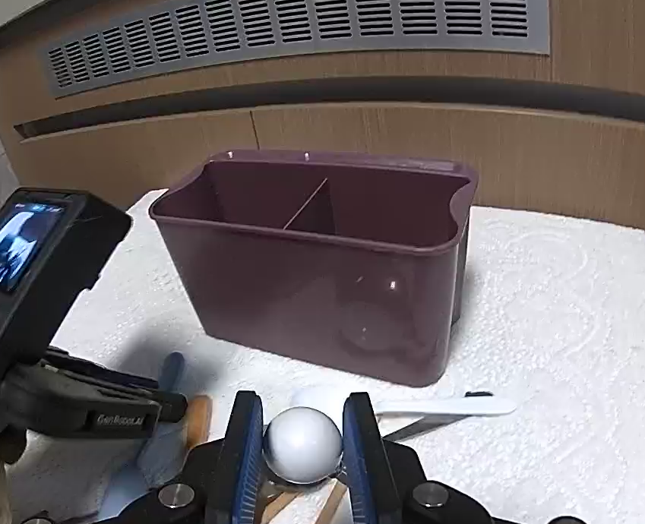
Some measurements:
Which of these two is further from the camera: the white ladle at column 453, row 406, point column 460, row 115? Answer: Point column 460, row 115 is more distant.
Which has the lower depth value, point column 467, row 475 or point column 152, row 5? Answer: Point column 467, row 475, I think.
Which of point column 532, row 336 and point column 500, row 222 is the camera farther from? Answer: The farther one is point column 500, row 222.
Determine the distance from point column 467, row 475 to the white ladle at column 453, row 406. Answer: Straight line: 4.5 centimeters.
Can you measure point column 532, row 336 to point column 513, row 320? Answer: Straight line: 1.9 centimeters.
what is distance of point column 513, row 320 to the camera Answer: 29.8 centimeters or so.
